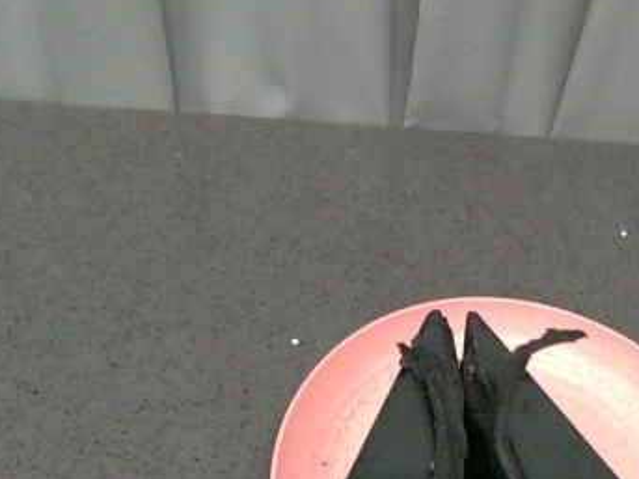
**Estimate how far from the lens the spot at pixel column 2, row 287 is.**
486mm.

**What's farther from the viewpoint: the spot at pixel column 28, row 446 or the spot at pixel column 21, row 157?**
The spot at pixel column 21, row 157.

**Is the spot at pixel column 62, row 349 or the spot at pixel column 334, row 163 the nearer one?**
The spot at pixel column 62, row 349.

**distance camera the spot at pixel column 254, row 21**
600mm.

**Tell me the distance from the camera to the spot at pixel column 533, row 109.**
618mm.

